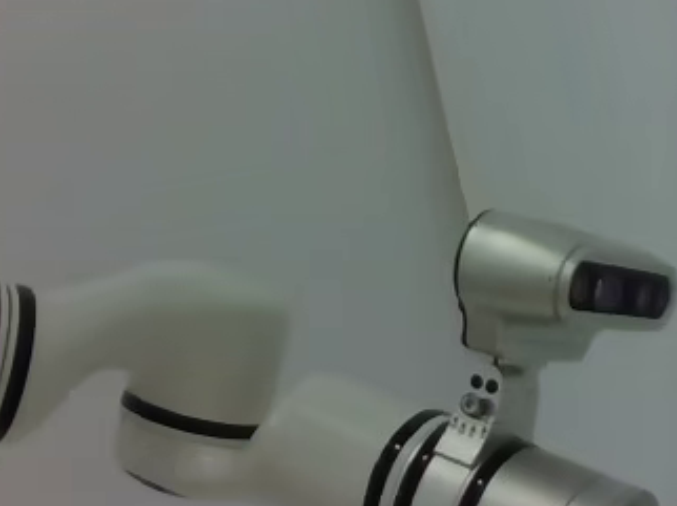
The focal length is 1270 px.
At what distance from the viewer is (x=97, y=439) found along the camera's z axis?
82.5cm

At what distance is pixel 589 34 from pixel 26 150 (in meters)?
0.36

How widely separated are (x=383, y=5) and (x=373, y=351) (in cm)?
25.8

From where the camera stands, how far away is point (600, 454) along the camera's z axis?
0.81m

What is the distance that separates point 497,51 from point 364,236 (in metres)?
0.16

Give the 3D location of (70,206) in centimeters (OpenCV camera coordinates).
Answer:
(-17.0, -3.0, 82.7)

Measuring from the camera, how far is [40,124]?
831mm

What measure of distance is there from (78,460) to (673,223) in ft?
1.28

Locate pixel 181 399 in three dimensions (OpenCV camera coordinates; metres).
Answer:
(-0.061, 0.058, 0.505)

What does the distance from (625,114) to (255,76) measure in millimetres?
271

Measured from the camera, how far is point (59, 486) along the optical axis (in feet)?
2.63

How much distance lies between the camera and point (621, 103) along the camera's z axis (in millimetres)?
764

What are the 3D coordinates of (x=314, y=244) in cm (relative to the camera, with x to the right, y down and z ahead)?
(-1.7, -0.6, 88.7)

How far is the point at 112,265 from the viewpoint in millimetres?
830

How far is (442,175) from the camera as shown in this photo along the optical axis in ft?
3.06

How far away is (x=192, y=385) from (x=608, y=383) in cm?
36.9

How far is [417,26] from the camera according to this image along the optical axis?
926 mm

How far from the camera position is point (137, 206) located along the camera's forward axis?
0.84 metres
